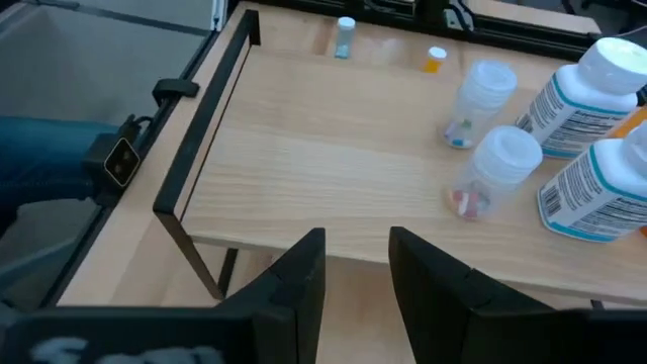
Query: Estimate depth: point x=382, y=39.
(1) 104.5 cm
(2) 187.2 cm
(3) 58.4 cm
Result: (3) 58.4 cm
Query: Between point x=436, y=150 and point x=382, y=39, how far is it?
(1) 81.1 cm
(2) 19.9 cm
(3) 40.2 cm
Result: (3) 40.2 cm
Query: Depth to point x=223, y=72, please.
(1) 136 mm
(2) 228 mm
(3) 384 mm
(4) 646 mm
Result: (2) 228 mm
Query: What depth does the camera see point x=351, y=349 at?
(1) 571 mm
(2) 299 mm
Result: (2) 299 mm
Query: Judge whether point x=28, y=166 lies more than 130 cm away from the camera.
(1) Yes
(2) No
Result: (2) No
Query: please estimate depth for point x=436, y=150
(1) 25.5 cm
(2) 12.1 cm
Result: (1) 25.5 cm
